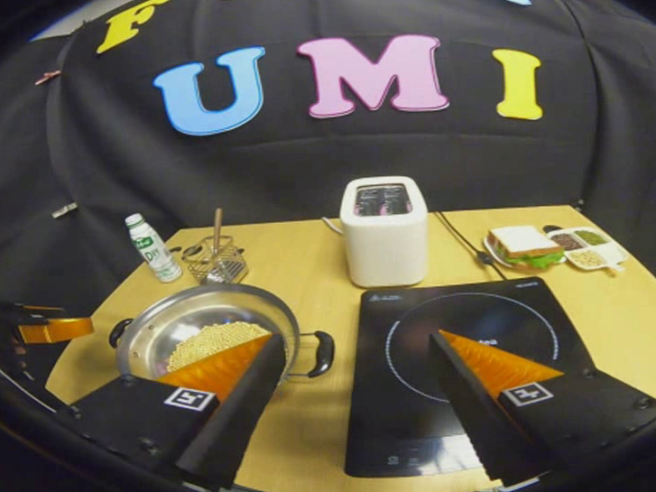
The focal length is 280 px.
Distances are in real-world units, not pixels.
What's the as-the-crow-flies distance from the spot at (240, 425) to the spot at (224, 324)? 318 millimeters
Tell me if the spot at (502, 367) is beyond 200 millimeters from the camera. No
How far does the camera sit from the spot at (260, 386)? 104 millimeters
